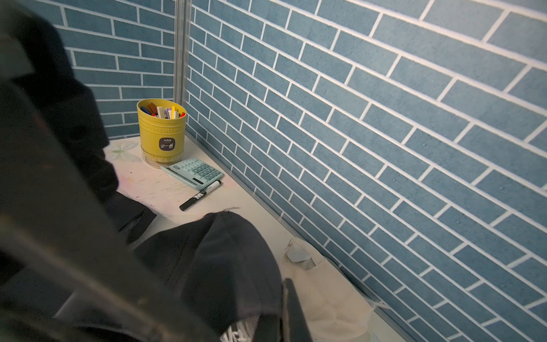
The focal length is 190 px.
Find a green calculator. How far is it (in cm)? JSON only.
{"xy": [196, 173], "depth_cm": 59.5}
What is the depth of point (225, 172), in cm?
66.7
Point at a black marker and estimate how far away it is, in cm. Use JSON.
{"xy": [215, 184], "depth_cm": 60.2}
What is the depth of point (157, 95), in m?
0.709
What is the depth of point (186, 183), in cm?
56.0
